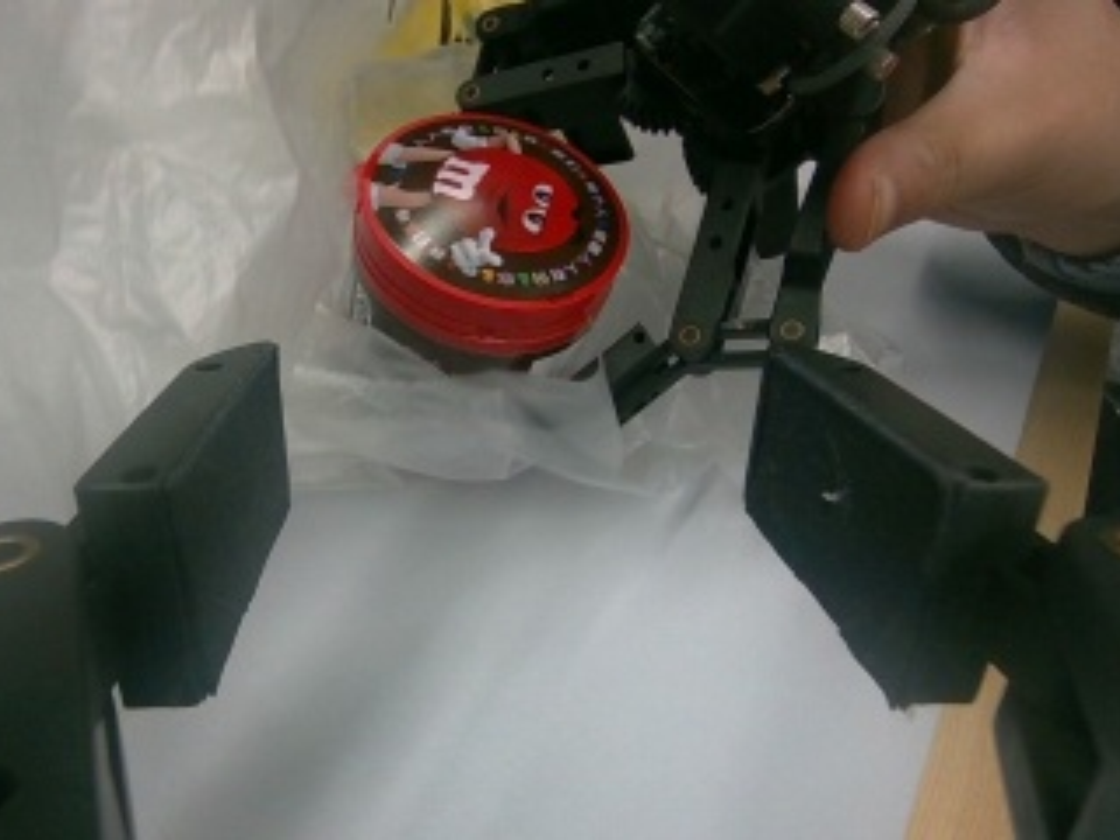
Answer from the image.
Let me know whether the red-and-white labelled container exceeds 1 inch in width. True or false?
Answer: true
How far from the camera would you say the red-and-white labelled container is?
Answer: 6.8 inches
